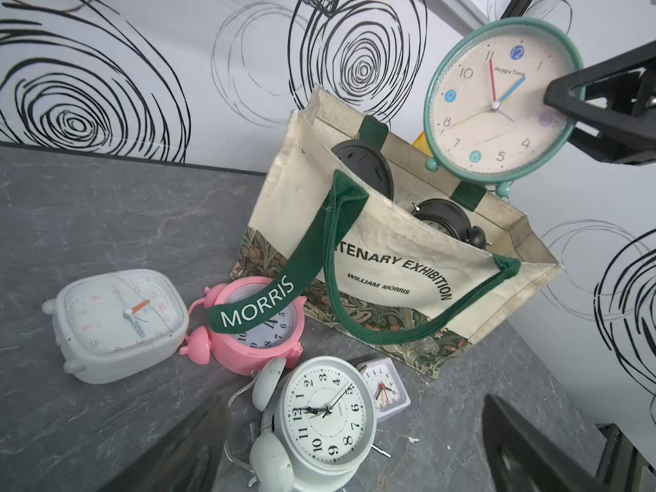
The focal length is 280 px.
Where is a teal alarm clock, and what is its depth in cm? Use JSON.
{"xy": [493, 130], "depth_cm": 24.4}
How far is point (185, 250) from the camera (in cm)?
37.9
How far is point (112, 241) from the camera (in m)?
0.340
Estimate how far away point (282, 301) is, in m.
0.308
